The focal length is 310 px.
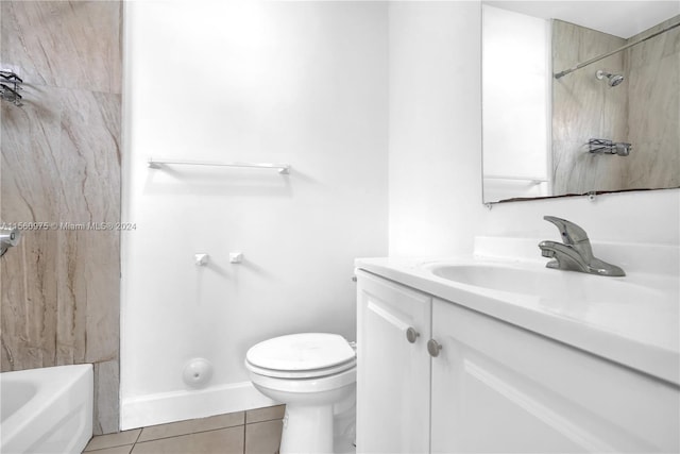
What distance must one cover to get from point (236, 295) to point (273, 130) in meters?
0.85

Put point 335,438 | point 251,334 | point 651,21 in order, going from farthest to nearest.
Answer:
point 251,334, point 335,438, point 651,21

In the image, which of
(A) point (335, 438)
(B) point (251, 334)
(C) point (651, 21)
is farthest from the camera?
(B) point (251, 334)

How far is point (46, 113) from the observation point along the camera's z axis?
4.18 feet

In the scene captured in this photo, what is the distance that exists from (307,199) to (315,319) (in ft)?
2.08

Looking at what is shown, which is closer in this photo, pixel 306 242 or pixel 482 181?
pixel 482 181

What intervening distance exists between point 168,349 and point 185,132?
1017 millimetres

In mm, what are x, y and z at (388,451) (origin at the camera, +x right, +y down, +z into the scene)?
(116, 540, 738)

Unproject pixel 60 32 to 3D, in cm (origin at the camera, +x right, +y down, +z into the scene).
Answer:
(-119, -83, 130)

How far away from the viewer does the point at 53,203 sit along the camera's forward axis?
4.22 feet

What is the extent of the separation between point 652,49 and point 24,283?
2.15 m

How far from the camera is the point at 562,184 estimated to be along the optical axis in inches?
32.3

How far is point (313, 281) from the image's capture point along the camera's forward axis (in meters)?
1.62

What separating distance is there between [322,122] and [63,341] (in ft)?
5.08

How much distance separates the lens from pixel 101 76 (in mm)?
1339

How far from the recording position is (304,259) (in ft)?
5.28

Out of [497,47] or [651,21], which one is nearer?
[651,21]

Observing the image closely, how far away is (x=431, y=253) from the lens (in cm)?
135

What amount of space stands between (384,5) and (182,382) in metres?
2.26

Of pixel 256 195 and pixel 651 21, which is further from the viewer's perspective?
pixel 256 195

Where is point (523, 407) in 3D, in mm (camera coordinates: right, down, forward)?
(236, 233, 395)

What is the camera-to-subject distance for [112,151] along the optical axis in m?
1.35

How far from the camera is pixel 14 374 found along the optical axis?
1207mm
